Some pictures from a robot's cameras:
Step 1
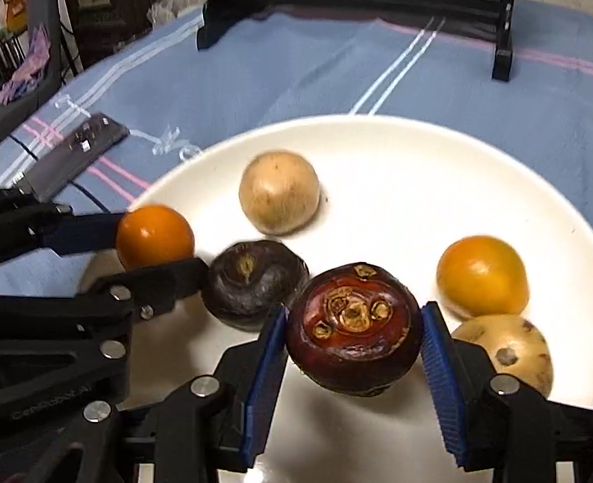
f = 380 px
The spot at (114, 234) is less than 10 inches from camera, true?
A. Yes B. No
A

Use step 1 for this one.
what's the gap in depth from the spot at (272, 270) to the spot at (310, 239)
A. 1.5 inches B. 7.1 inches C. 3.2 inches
A

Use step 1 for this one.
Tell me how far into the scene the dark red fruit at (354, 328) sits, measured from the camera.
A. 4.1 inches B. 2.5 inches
A

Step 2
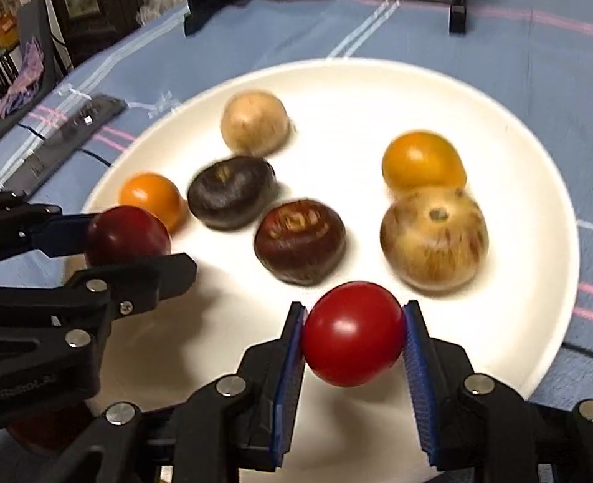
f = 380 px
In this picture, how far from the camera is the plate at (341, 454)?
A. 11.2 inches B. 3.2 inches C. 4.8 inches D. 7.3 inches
C

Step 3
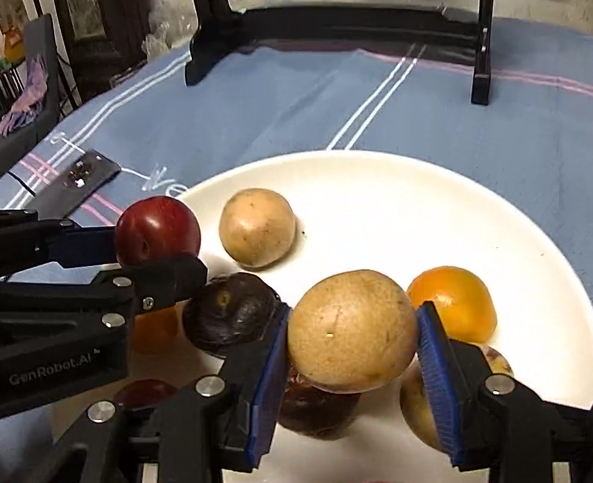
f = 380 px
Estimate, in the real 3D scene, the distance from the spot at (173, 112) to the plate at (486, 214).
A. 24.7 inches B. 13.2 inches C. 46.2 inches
B

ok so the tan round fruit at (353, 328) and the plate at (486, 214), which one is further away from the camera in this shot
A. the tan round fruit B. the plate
B

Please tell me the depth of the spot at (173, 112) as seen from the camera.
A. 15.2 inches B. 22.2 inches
A

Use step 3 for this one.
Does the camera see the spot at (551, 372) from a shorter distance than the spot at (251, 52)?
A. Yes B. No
A

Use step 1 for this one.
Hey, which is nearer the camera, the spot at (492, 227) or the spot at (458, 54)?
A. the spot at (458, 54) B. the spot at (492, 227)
B

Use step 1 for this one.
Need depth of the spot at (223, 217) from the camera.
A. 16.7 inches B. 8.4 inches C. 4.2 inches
B

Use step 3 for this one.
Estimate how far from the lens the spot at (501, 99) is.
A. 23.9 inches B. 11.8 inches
B

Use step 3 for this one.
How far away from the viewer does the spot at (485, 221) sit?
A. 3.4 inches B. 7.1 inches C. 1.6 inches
B

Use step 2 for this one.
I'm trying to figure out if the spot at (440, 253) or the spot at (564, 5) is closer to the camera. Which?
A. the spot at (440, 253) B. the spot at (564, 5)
A

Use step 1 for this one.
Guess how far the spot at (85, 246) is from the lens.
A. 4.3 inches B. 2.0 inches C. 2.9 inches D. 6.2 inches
D

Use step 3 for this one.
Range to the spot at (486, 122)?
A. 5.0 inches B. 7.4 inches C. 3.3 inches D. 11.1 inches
D

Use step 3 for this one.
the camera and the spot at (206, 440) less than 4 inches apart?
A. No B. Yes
B

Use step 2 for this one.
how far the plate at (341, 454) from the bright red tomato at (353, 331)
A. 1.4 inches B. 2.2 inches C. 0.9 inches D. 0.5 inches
B

